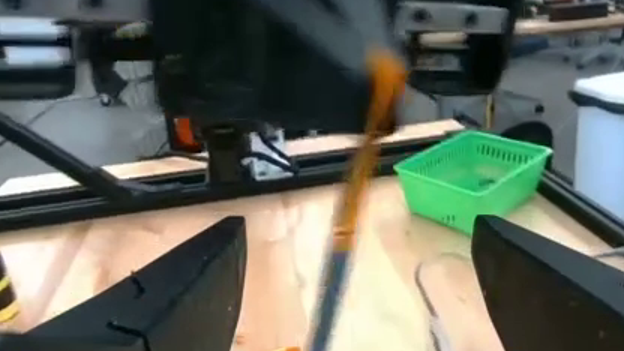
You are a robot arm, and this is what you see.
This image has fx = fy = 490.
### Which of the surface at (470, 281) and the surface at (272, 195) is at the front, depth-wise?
the surface at (470, 281)

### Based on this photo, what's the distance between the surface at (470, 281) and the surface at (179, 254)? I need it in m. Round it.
0.40 m

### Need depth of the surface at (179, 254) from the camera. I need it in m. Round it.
0.08 m

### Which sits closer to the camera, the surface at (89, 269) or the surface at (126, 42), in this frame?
the surface at (126, 42)

